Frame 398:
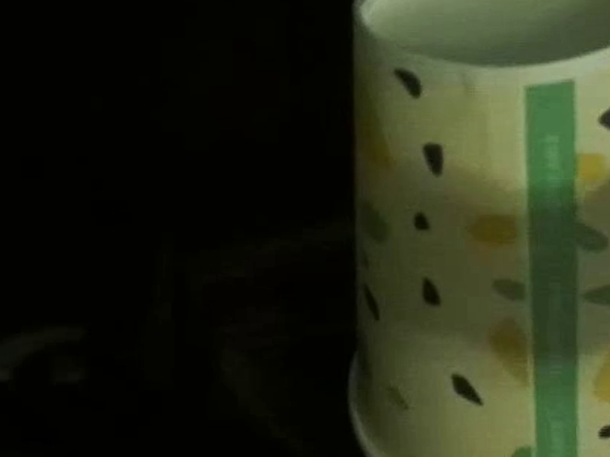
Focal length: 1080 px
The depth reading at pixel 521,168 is 0.196 metres.
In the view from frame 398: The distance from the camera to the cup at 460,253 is 0.213 metres.
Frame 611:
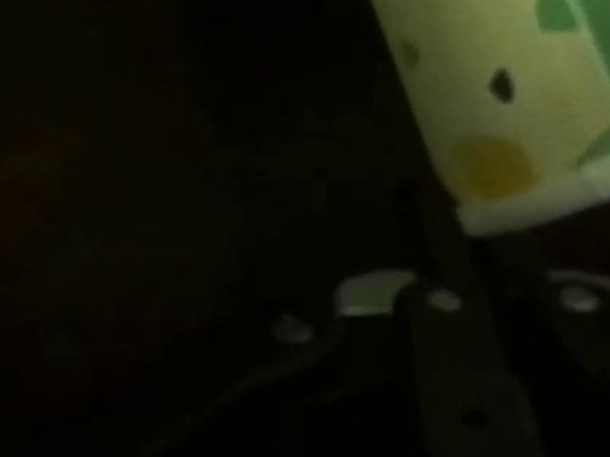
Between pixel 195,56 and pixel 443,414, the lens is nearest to pixel 443,414.
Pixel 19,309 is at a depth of 0.249 metres.
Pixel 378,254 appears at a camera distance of 0.250 metres.
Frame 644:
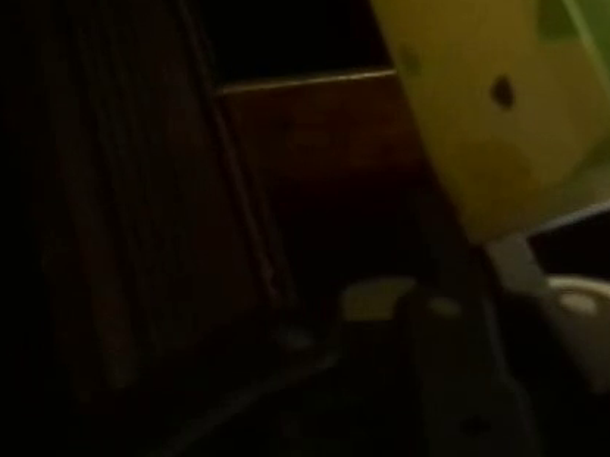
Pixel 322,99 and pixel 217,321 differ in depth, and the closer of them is pixel 217,321.
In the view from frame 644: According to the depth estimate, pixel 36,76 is 0.258 metres from the camera.
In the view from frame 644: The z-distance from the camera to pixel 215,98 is 0.261 metres.
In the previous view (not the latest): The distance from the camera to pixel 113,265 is 0.246 metres.
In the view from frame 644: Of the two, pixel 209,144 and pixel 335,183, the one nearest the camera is pixel 209,144.
